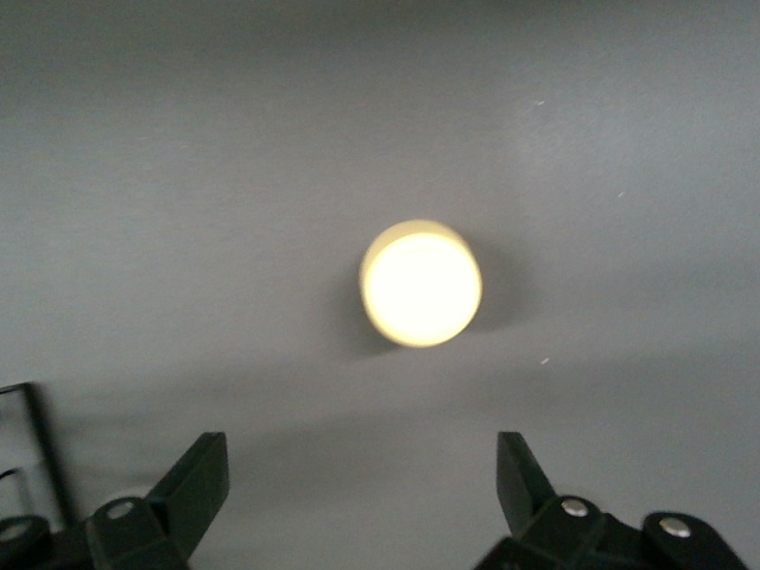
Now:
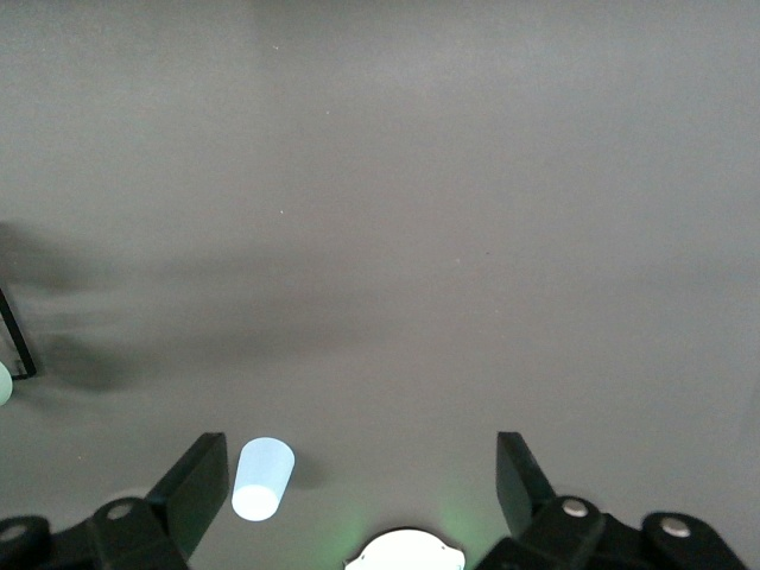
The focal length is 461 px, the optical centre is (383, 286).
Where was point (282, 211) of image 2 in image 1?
[543, 361]
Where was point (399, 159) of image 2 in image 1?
[736, 258]
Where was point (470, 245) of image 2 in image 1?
out of view
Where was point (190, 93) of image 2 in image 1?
[400, 185]
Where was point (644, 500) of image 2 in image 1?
out of view
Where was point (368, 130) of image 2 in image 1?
[684, 215]
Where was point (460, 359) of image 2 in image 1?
out of view
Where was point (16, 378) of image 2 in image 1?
out of view
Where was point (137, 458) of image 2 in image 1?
out of view
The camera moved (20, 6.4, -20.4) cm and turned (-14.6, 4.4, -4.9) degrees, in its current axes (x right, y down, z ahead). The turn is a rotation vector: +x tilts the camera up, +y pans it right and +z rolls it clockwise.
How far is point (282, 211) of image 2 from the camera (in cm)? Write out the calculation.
In image 1: (543, 361)
Lens distortion: small
Corrected for the turn = (543, 361) rotated by (14.6, -4.4, 4.9) degrees = (501, 254)
Disparity in x = 501 - 282 = 219 px
Pixels from centre = 501 - 383 = 118 px
Depth = (focal length * move right - pixels from centre * move ahead) / disparity = (461 * 20 - 118 * (-20.4)) / 219 = (9220 - (-2407.2)) / 219 = 11627.2 / 219 = 53.1 cm
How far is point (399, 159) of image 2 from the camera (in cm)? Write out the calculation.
In image 1: (736, 258)
Lens distortion: small
Corrected for the turn = (736, 258) rotated by (14.6, -4.4, 4.9) degrees = (701, 170)
Disparity in x = 701 - 399 = 302 px
Pixels from centre = 701 - 383 = 318 px
Depth = (focal length * move right - pixels from centre * move ahead) / disparity = (461 * 20 - 318 * (-20.4)) / 302 = (9220 - (-6487.2)) / 302 = 15707.2 / 302 = 52.0 cm
